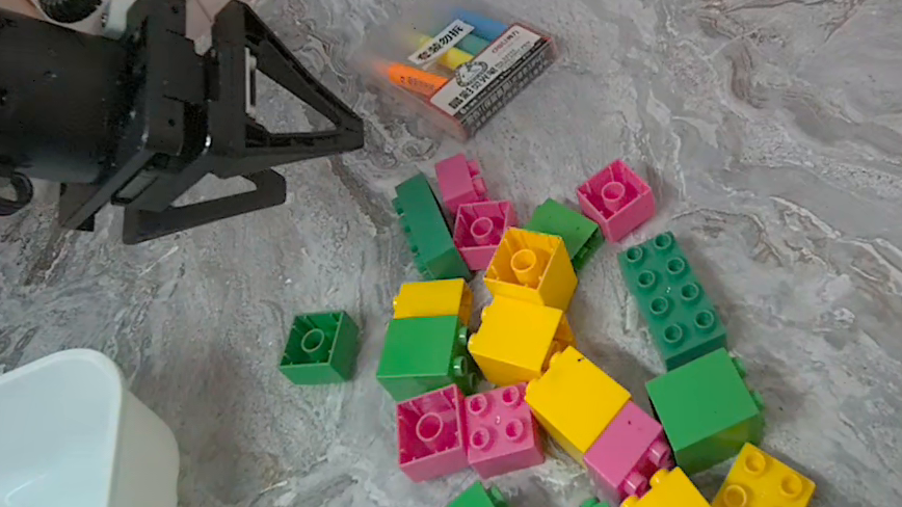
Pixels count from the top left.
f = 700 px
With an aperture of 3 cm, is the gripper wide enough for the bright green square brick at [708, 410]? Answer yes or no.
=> No.
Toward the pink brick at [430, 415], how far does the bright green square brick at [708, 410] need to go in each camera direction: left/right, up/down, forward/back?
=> Left 12.4 cm, down 1.3 cm, forward 4.2 cm.
